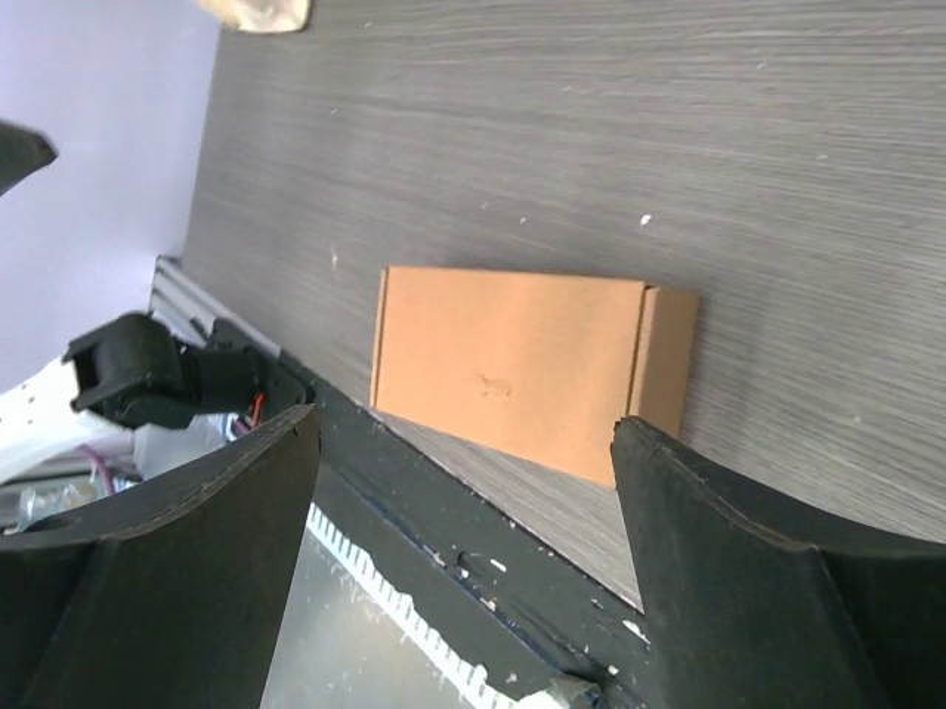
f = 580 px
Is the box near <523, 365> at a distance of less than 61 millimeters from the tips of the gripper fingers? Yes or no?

No

